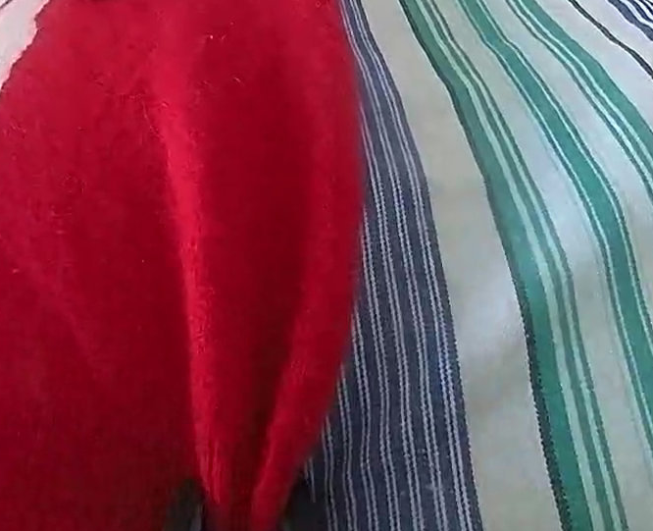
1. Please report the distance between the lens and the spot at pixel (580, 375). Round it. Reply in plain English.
Estimated at 11 centimeters.
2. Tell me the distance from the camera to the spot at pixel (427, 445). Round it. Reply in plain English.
I'd say 11 centimeters.
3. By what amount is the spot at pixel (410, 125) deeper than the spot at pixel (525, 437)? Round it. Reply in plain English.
By about 5 centimeters.
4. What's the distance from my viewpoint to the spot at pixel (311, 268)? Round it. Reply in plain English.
Close to 12 centimeters.
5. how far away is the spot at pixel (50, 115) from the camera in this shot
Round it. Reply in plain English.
Approximately 17 centimeters.
